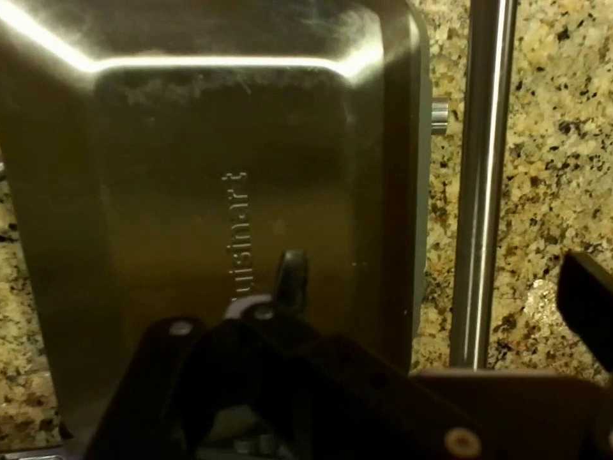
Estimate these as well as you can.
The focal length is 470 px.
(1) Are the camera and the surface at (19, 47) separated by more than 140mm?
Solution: Yes.
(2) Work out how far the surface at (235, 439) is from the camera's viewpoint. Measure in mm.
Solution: ~313mm.
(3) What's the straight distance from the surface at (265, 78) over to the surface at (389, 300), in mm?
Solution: ~149mm.
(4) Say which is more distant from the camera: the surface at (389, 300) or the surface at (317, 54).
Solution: The surface at (389, 300).
